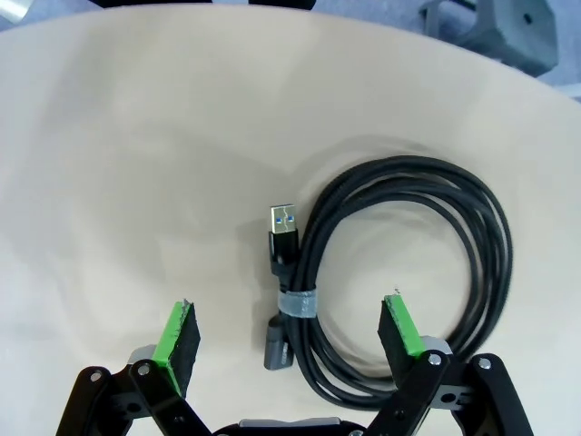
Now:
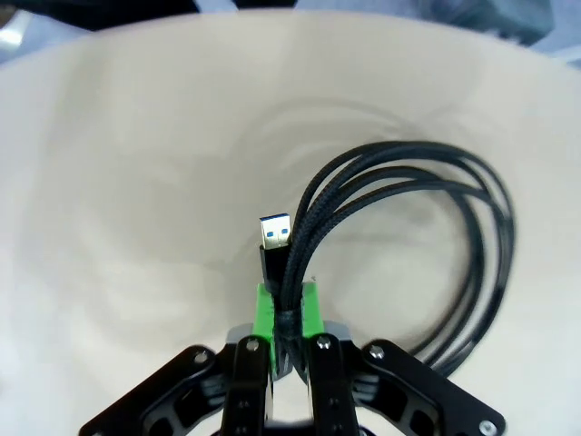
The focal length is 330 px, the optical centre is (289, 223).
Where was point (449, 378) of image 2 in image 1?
hidden
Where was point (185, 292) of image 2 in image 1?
[200, 288]
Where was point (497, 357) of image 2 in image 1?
hidden
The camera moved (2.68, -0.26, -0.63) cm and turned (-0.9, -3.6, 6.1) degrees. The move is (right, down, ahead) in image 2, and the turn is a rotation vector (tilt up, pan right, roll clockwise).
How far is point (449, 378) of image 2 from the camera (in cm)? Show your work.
Match in image 1: hidden, so can't triangulate
Depth by eye ≈ 20.7 cm
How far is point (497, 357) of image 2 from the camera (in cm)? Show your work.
Match in image 1: hidden, so can't triangulate
Depth by eye ≈ 20.7 cm
